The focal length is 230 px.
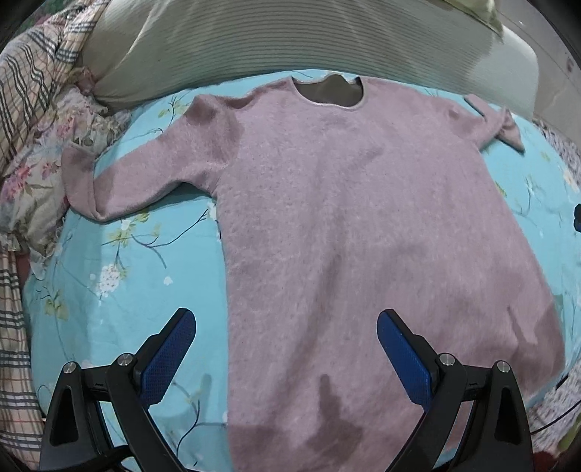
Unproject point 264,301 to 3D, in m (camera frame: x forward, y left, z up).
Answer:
(0.199, 0.023, -0.059)

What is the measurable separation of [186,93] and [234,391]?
0.532 m

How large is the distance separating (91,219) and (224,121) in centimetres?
28.7

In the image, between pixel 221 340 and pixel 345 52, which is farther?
pixel 345 52

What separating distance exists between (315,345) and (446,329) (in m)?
0.145

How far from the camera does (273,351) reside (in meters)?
0.193

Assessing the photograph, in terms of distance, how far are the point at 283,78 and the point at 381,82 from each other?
21.1 centimetres

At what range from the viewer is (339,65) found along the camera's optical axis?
402mm

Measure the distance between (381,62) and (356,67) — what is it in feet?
0.213

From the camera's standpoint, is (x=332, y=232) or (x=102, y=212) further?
(x=102, y=212)

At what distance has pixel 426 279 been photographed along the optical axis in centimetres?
21.6

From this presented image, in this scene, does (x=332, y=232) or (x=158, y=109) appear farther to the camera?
(x=158, y=109)

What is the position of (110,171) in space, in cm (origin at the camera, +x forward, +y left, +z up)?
(33.9, 35.3, 13.3)

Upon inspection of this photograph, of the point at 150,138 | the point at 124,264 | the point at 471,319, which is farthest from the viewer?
the point at 150,138

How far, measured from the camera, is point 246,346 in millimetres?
194

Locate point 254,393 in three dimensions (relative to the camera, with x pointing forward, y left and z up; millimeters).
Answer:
(175, 32, -145)

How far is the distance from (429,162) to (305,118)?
0.644 feet

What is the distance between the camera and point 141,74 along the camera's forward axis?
0.354 meters

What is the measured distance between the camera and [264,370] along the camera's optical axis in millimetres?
187

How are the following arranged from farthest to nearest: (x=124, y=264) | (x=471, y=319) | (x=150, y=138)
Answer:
(x=150, y=138) → (x=124, y=264) → (x=471, y=319)

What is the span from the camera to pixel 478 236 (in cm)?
23.1

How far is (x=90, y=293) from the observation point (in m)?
0.229

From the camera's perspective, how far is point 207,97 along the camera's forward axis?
0.310 meters
